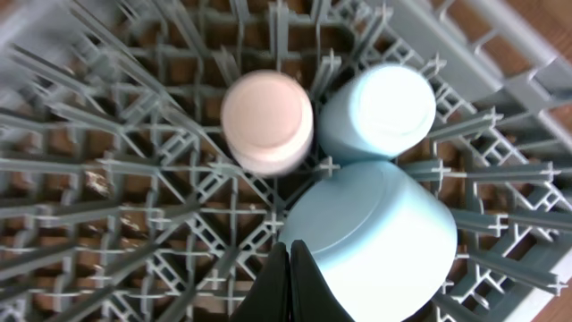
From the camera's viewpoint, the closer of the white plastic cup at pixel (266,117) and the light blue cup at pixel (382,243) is the light blue cup.
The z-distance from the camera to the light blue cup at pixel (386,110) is 0.181 meters.
